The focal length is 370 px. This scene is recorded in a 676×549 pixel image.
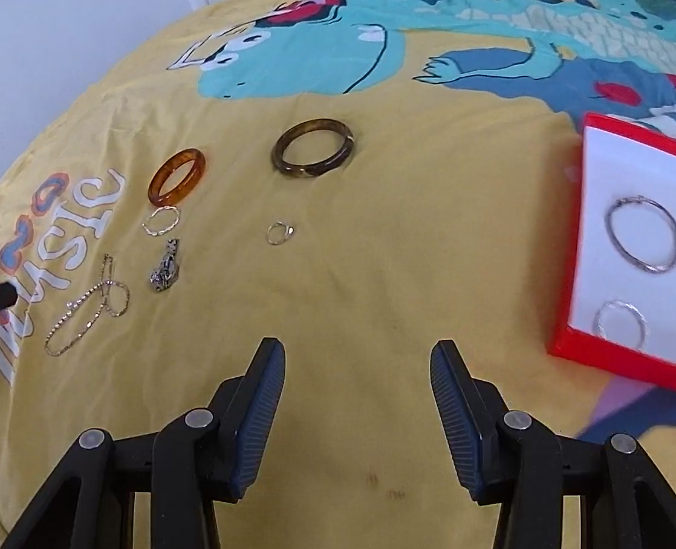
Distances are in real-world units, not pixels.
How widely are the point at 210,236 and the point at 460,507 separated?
271mm

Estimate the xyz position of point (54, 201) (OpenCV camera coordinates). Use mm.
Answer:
(-394, -93, 400)

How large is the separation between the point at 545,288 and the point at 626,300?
0.203 ft

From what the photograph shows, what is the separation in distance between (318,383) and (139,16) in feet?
7.348

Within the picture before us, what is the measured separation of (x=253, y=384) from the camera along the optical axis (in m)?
0.094

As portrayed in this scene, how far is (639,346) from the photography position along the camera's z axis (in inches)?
6.90

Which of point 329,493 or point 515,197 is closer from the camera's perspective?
point 329,493

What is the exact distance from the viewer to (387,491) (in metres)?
0.169

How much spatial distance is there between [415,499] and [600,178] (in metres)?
0.275

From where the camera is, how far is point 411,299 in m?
0.230

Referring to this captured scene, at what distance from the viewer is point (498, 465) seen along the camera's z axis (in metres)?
0.067

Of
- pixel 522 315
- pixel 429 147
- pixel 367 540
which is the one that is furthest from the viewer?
pixel 429 147

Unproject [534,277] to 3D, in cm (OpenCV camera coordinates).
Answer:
(12.6, 0.3, 21.7)

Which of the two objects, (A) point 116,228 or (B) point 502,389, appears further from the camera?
(A) point 116,228

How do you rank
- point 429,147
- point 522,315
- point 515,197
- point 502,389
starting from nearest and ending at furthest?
point 502,389
point 522,315
point 515,197
point 429,147

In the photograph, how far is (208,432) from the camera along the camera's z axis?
74 millimetres

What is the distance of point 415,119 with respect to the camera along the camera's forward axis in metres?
0.328

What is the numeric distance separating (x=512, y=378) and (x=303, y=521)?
13.9 cm

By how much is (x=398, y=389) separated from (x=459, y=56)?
0.402 m

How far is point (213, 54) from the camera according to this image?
571 mm

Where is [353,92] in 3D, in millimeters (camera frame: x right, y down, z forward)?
(15, -200, 378)

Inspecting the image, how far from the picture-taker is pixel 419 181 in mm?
284

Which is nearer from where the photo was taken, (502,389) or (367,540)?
(367,540)
